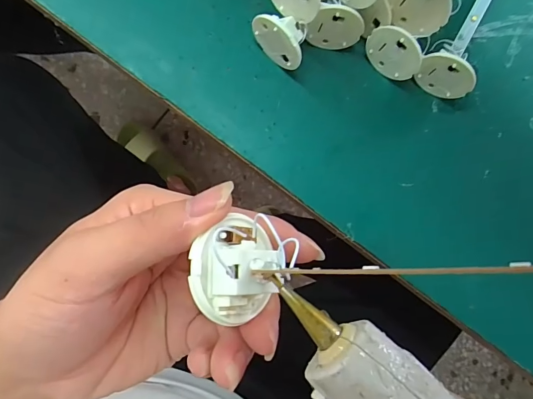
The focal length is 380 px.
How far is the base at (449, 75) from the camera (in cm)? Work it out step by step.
Edges: (413, 76), (476, 76)
Real size: about 4.2 cm
Apparent size = 476 - 413 = 63 px
Distance = focal length * real size / apparent size = 380 * 4.2 / 63 = 25.3 cm
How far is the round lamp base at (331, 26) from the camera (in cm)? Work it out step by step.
Edges: (307, 26), (364, 26)
Real size: about 3.7 cm
Apparent size = 364 - 307 = 57 px
Distance = focal length * real size / apparent size = 380 * 3.7 / 57 = 24.7 cm
